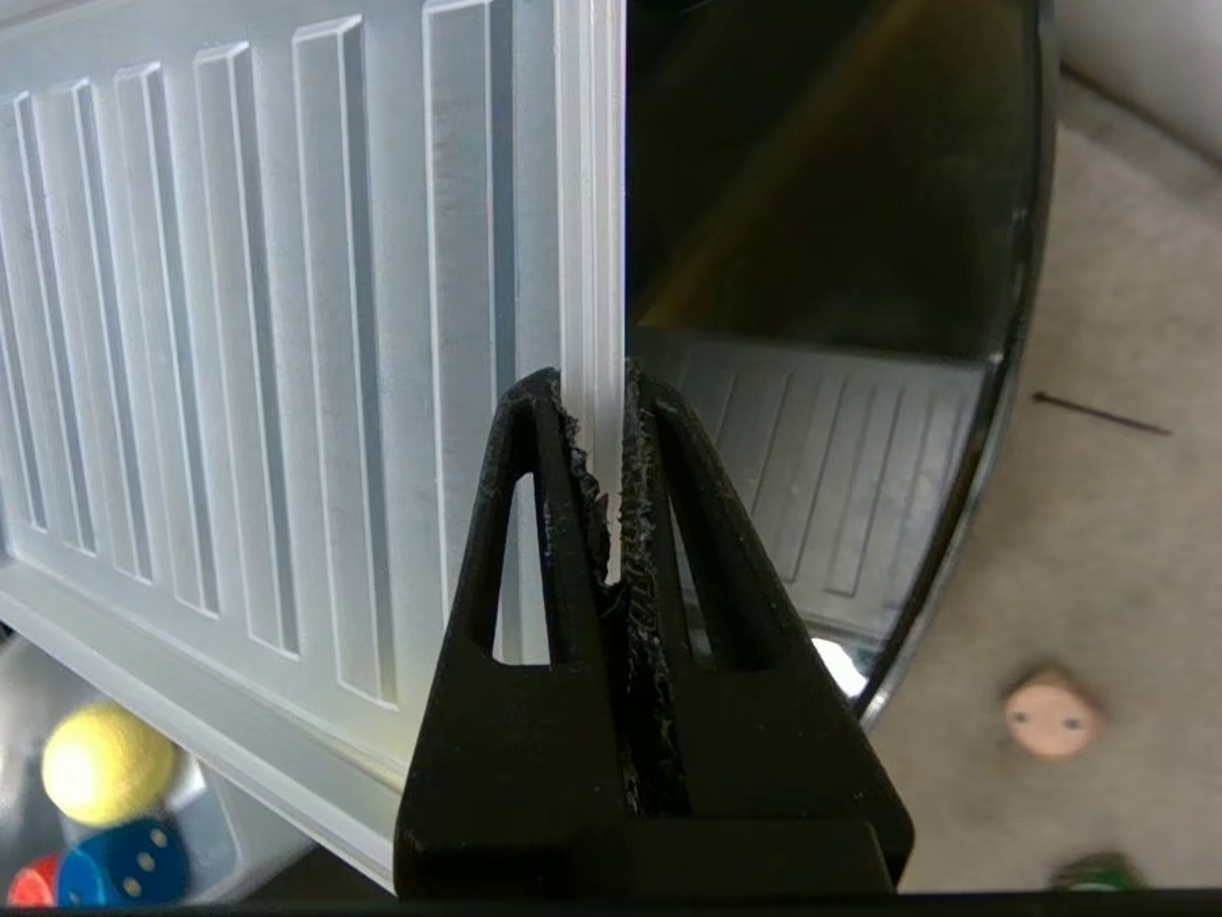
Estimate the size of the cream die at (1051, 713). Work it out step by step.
Physical span ~ 5.6 cm
Opposite edges: (1021, 744), (1081, 684)
Span in pixels = sqrt((1081 - 1021)**2 + (744 - 684)**2) = 85 px
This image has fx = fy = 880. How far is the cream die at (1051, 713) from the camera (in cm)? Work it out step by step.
Distance = focal length * physical span / span in pixels = 880 * 5.6 / 85 = 58.0 cm
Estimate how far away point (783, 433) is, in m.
0.32
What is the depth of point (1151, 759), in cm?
56.1
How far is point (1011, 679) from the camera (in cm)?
60.9
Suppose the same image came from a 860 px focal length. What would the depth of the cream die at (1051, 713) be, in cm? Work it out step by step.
Distance = focal length * physical span / span in pixels = 860 * 5.6 / 85 = 56.7 cm
